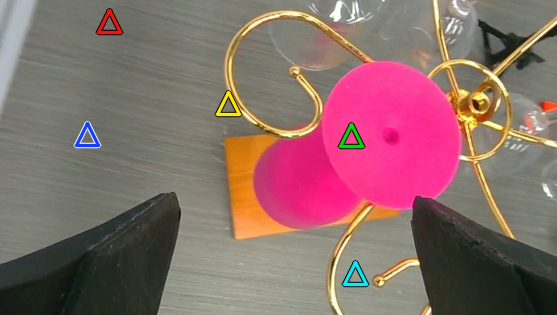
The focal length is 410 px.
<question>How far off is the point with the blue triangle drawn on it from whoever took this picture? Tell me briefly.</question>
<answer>I'd say 47.8 centimetres.</answer>
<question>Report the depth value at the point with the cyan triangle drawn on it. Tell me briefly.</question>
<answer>That's 51.7 centimetres.</answer>
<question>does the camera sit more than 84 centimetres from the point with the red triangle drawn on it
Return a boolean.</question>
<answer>false</answer>
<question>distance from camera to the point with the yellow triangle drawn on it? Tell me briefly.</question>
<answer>51.7 centimetres from the camera.</answer>
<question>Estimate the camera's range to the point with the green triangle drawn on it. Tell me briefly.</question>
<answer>It's about 19.4 centimetres away.</answer>
